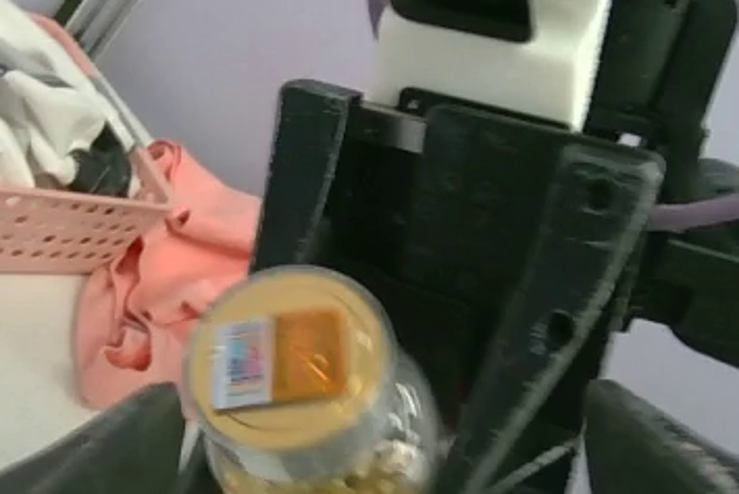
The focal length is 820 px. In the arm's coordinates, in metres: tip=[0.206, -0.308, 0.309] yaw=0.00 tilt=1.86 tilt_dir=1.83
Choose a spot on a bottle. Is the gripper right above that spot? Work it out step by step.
Bottle: at (313, 411)
Where the gripper would land: (380, 399)
Error right in the picture ≈ -0.010 m
Error up in the picture ≈ -0.005 m
Picture right, in the arm's axes = (cos(yaw), sin(yaw)) = (cos(0.00), sin(0.00)) = (1.000, 0.000)
Picture up, in the arm's axes = (-sin(yaw), cos(yaw)) = (0.000, 1.000)
Move = error right × picture right + error up × picture up = -0.010 × (1.000, 0.000) + (-0.005) × (0.000, 1.000) = (-0.010, -0.005) m
Target = tip + move = (0.206, -0.308) + (-0.010, -0.005) = (0.196, -0.313) m
Length of the move = √((-0.010)² + (-0.005)²) = 0.011 m
Lined up (within 0.02 m)? 0.011 < 0.02, so yes
